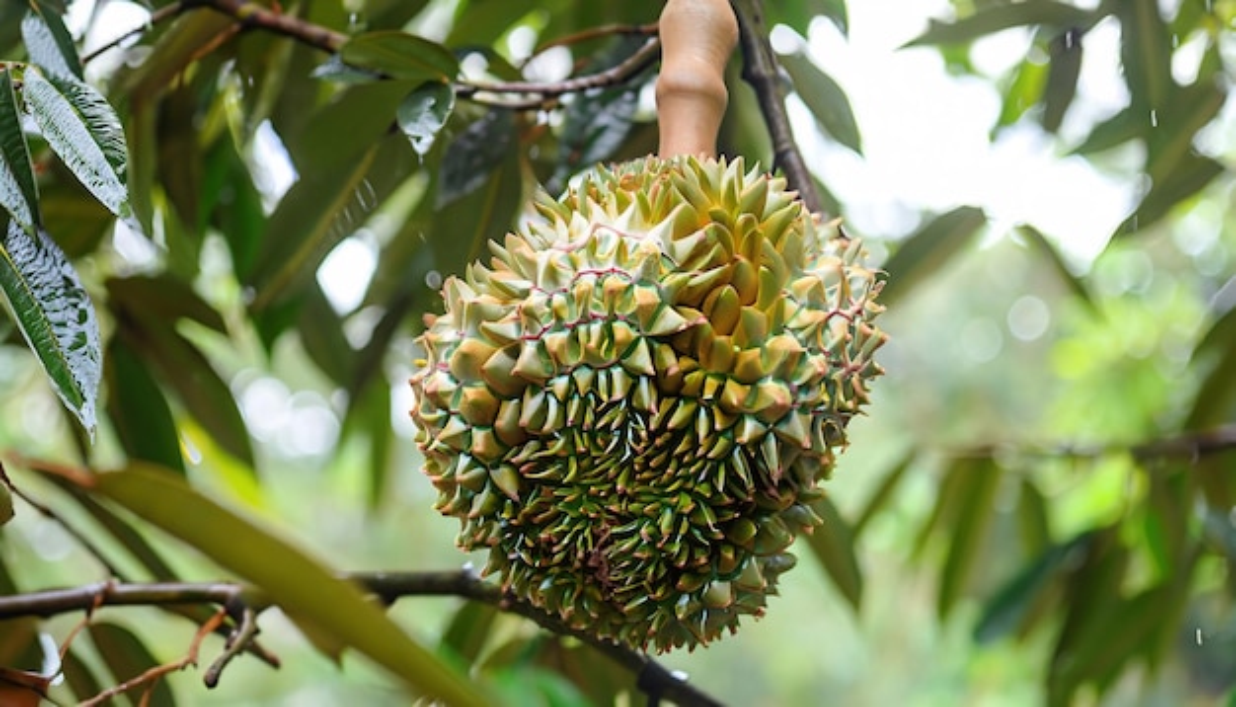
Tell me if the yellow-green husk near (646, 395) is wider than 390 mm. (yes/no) no
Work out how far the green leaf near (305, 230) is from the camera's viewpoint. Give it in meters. 1.081
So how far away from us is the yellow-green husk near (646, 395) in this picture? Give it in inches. 30.0
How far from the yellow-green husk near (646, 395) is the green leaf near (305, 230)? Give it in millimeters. 372
